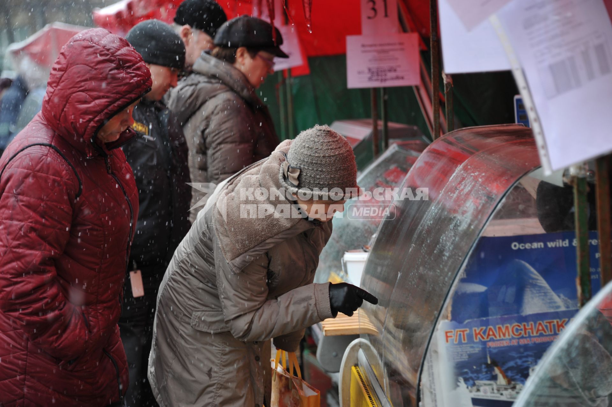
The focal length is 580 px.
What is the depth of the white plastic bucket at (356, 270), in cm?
307.4
